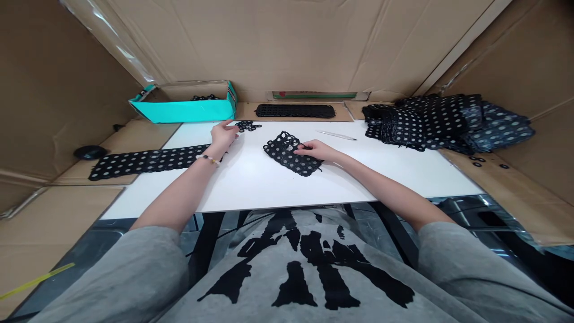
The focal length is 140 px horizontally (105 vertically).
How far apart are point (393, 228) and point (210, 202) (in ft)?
1.57

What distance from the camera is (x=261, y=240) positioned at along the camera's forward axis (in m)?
0.30

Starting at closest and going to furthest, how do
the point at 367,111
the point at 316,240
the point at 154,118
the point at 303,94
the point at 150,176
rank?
the point at 316,240 → the point at 150,176 → the point at 154,118 → the point at 367,111 → the point at 303,94

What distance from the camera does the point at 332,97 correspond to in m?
0.71

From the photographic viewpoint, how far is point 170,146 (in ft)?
1.45

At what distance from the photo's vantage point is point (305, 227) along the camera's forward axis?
1.088ft

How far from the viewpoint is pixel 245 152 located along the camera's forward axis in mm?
434

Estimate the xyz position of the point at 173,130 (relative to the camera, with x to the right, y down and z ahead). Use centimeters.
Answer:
(-40.6, -13.5, 49.5)

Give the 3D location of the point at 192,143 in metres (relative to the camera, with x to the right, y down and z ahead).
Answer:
(-0.320, -0.070, 0.463)

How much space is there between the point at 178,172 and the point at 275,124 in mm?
360

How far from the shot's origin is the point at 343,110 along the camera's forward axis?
617 millimetres

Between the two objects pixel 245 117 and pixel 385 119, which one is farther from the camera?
pixel 245 117

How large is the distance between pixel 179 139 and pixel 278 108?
381 mm

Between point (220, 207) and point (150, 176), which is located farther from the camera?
point (150, 176)

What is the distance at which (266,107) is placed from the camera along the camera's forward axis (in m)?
0.60

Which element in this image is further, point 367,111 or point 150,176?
point 367,111

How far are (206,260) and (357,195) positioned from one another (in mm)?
406

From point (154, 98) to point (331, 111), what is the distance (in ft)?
2.22

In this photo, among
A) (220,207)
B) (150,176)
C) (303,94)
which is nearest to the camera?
(220,207)

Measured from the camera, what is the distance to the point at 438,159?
0.44 metres

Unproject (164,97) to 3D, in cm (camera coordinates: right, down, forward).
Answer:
(-50.3, -32.7, 56.7)

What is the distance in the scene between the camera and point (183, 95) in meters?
0.58

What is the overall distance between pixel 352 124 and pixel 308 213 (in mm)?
459
